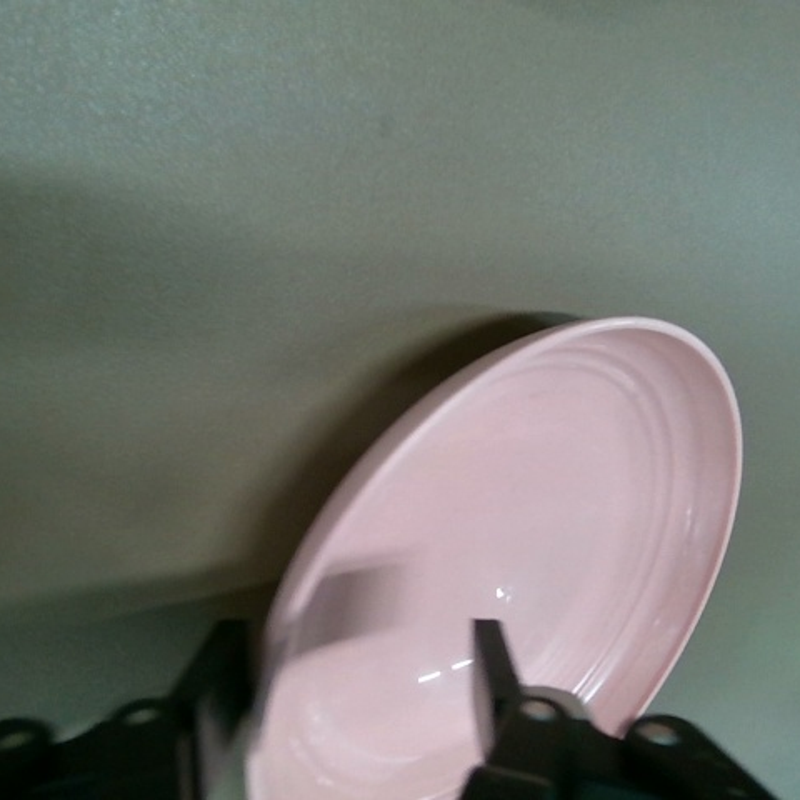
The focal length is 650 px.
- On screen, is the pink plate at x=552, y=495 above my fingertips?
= yes
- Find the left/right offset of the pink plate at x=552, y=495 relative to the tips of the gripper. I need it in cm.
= right 6.0
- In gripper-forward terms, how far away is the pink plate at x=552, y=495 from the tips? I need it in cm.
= 5.0
